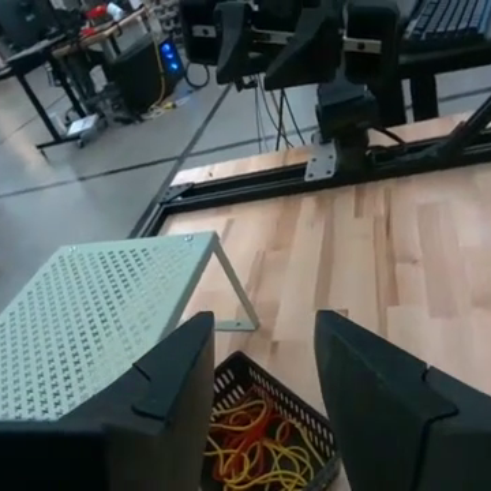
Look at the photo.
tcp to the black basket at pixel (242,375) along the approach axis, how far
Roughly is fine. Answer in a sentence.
Counting only the direction the gripper points, the black basket at pixel (242,375) is ahead of the jaw tips by 30 centimeters.

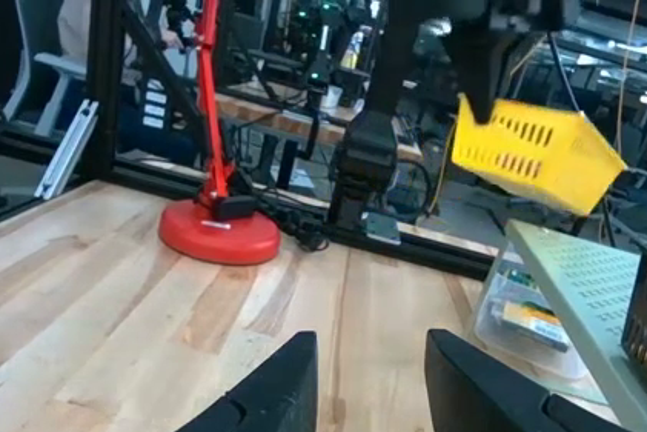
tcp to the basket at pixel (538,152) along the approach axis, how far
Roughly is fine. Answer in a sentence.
Counting only the direction the gripper points, the basket at pixel (538,152) is ahead of the jaw tips by 31 centimeters.

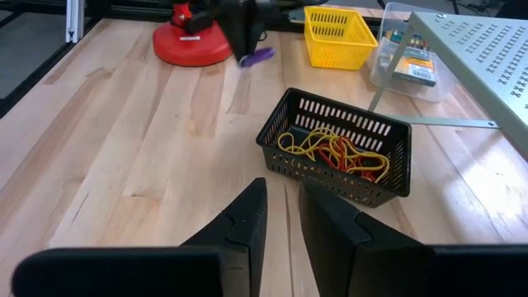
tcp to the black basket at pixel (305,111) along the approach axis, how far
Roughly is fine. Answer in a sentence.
Counting only the direction the gripper points, the black basket at pixel (305,111) is ahead of the jaw tips by 25 centimeters.

